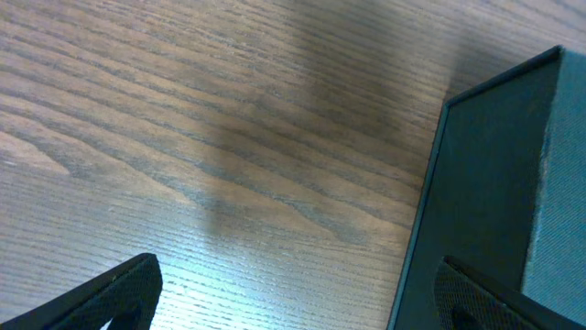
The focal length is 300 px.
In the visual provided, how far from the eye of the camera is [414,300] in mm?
174

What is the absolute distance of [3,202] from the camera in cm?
16.3

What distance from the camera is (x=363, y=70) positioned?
199 millimetres

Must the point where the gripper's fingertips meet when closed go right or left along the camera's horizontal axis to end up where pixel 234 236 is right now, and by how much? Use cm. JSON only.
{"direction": "left", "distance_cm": 3.5}

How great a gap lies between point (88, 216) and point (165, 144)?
0.06 meters

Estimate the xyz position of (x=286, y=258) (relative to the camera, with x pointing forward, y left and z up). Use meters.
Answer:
(0.181, 0.006, -0.057)

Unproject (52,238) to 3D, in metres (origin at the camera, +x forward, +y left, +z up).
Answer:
(0.164, 0.136, -0.041)

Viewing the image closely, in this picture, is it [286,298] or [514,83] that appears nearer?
[514,83]

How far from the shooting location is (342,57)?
7.78 inches

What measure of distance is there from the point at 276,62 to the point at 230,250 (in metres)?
0.12

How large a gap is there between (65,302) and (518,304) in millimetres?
97

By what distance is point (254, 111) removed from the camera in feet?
0.61

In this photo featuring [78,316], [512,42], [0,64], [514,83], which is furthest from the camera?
[512,42]

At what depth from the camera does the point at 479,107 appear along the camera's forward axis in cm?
16.8

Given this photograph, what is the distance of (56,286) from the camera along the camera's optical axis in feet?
0.53

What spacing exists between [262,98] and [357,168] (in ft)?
0.25

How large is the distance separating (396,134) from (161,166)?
150 millimetres

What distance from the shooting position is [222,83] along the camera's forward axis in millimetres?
185

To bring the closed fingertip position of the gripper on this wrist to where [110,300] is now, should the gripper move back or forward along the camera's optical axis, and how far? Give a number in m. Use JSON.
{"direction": "back", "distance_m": 0.023}

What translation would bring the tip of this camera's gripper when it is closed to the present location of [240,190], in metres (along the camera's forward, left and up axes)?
(0.086, 0.032, 0.019)

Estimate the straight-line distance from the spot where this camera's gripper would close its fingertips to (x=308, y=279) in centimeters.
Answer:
9.4

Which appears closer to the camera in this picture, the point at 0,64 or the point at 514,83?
the point at 514,83

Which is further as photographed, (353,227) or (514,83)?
(353,227)

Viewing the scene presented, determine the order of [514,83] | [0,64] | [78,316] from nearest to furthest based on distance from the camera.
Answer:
[78,316]
[514,83]
[0,64]

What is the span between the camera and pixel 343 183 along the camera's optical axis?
190mm

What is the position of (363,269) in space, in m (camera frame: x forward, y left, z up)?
(0.187, -0.043, -0.066)

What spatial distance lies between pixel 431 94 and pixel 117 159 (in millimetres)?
206
